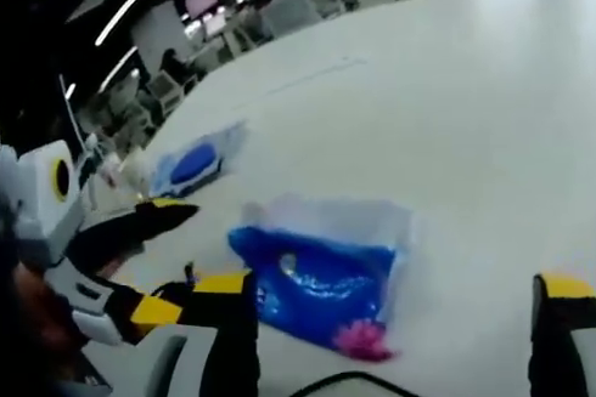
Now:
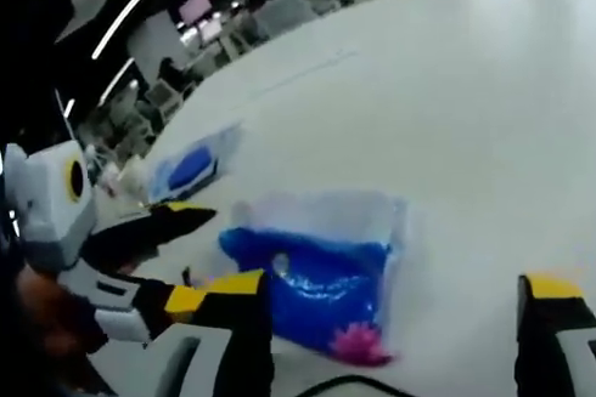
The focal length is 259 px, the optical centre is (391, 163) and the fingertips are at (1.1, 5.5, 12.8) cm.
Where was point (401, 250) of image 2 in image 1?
[406, 254]
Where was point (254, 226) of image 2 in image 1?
[264, 226]
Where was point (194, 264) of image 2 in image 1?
[198, 259]
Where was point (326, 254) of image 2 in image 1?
[334, 255]
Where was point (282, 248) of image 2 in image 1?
[290, 248]
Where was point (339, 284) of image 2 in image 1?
[345, 284]
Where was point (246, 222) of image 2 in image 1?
[255, 222]
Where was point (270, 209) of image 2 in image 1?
[280, 210]
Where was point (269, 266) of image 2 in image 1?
[275, 265]
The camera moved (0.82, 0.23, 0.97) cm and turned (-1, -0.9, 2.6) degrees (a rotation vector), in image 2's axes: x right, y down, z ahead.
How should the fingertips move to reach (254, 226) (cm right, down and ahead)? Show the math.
Same point in image 1: (264, 226)
Lens distortion: too large to triangulate
Estimated depth: about 14.8 cm
Right of the camera: about -8.9 cm
Down from the camera: about 4.1 cm
Offset = (right, down, depth) - fingertips = (-8.9, 4.1, 14.8) - (1.1, 5.5, 12.8) = (-10.0, -1.4, 2.0) cm
Between the fingers? no
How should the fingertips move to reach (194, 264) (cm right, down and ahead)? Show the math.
Same point in image 1: (198, 259)
Lens distortion: too large to triangulate
Estimated depth: about 19.9 cm
Right of the camera: about -21.0 cm
Down from the camera: about 10.7 cm
Offset = (right, down, depth) - fingertips = (-21.0, 10.7, 19.9) - (1.1, 5.5, 12.8) = (-22.1, 5.2, 7.1) cm
Between the fingers? no
